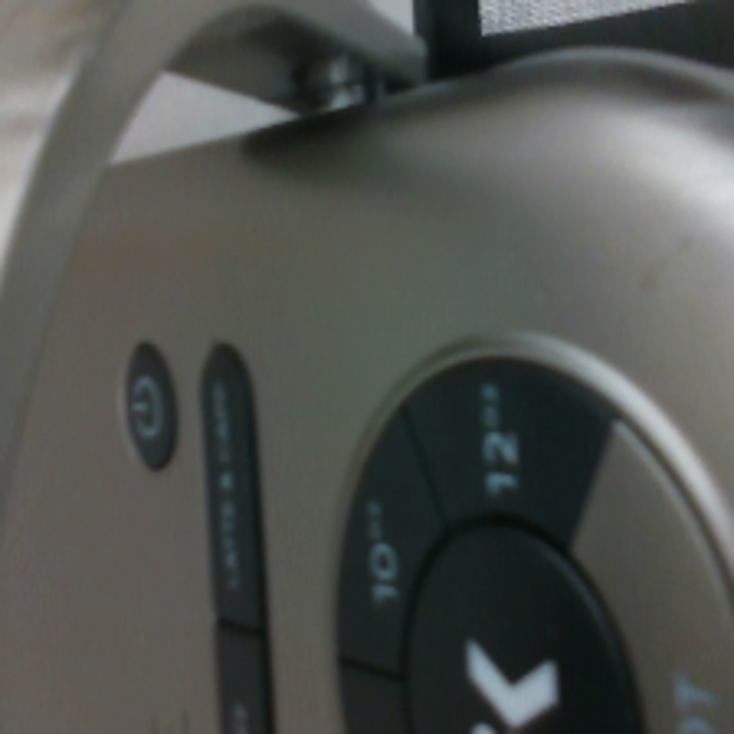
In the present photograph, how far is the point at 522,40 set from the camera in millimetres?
430

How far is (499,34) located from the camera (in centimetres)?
43.2
